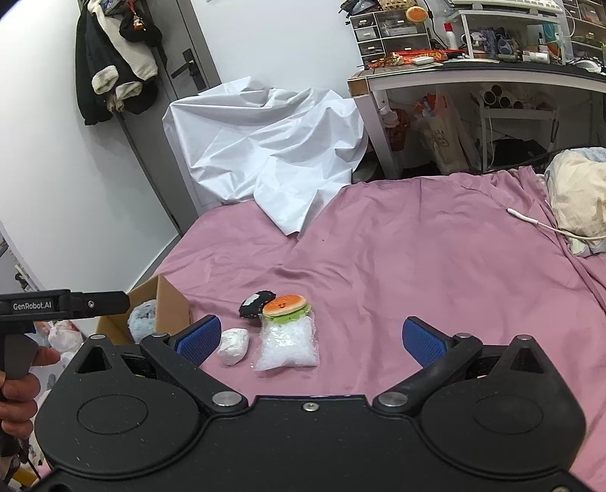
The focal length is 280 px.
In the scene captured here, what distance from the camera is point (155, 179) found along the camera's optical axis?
4.909 ft

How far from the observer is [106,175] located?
48.00 inches

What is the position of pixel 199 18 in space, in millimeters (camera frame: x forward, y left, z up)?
(809, 464, 960)

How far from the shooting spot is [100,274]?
3.941ft

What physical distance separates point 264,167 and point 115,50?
0.991 m

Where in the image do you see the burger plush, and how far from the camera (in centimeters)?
(285, 307), 34.4 centimeters

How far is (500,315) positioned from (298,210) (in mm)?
416

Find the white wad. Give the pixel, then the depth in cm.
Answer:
(234, 345), 33.0 cm

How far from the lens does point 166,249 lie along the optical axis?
1.620 meters

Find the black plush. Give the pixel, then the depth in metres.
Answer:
[255, 309], 0.367 metres

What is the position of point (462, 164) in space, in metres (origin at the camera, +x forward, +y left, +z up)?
(0.769, -0.476, 0.266)

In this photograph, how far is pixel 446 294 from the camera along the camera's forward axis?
318 millimetres

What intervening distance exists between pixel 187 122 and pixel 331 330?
759mm

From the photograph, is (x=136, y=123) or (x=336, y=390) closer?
(x=336, y=390)

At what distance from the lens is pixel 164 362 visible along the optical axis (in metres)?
0.067

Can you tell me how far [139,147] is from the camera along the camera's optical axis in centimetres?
136.3

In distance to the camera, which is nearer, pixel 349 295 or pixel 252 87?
pixel 349 295

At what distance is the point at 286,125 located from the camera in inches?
31.60

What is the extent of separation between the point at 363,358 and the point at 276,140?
0.694 m

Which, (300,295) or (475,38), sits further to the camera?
(475,38)
